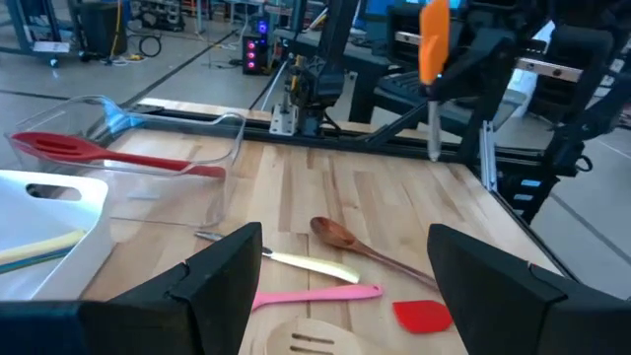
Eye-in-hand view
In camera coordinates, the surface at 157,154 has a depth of 0.570 metres.
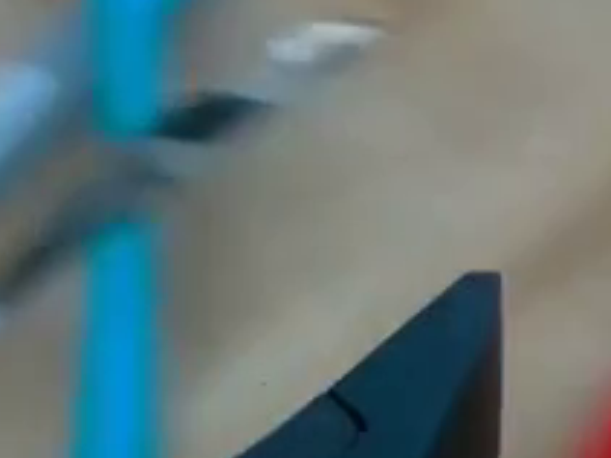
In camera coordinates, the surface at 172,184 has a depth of 0.235 metres.
